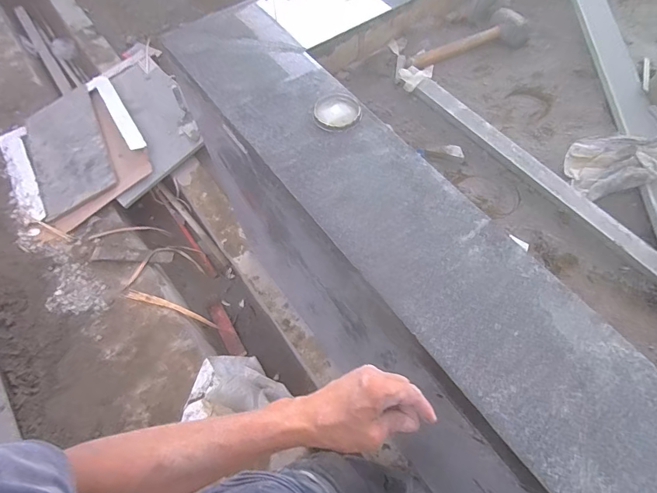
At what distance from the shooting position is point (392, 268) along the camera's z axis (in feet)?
1.956

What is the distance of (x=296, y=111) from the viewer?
2.536 ft

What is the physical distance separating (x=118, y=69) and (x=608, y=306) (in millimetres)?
2777

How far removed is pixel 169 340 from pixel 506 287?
149.5 centimetres

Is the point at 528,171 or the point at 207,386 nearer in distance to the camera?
the point at 528,171

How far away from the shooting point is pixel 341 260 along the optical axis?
648mm

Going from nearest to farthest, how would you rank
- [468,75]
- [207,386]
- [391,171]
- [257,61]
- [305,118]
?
[391,171]
[305,118]
[257,61]
[468,75]
[207,386]

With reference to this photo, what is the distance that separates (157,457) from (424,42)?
1.038 metres

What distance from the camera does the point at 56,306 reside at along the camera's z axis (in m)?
1.813

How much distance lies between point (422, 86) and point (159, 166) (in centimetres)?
159.3

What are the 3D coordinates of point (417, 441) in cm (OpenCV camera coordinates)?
(31.0, 67.7, 138.0)

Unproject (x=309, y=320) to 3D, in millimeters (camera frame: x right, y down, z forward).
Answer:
(-72, 287, 1570)

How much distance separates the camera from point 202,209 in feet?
6.645

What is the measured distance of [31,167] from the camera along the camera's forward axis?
2316 millimetres

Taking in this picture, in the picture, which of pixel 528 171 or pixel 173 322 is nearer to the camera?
pixel 528 171

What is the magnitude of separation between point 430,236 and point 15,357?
6.175 ft

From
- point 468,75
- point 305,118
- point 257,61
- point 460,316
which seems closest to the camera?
point 460,316

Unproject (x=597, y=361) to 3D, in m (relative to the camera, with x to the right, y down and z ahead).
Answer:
(0.360, 0.154, 0.519)

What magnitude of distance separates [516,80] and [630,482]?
2.838 ft

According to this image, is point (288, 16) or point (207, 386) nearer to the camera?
point (288, 16)

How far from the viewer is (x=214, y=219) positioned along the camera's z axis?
1.941 meters

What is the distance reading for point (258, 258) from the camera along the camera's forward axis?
5.625 feet

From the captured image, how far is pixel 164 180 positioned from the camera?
212.9 centimetres
